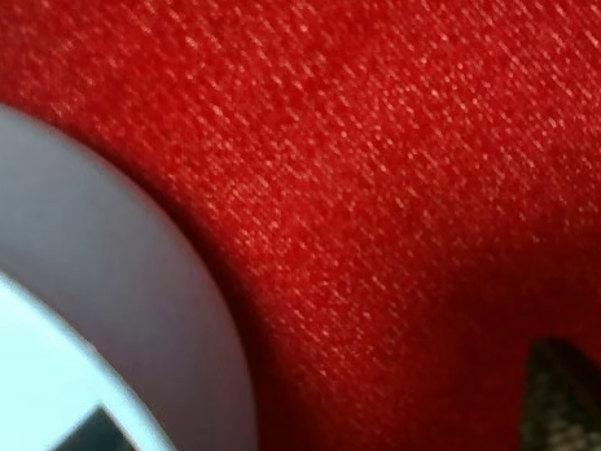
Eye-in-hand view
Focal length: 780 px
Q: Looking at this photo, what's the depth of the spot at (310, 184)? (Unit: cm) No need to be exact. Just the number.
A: 12
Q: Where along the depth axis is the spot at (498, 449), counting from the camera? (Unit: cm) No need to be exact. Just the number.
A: 14
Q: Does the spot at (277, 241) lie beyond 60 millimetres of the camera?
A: yes
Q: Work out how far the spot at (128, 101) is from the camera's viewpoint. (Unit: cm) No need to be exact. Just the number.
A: 12
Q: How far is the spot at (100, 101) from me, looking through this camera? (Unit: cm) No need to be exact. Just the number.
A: 12
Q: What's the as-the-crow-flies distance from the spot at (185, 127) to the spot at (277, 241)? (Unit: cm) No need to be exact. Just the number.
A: 2
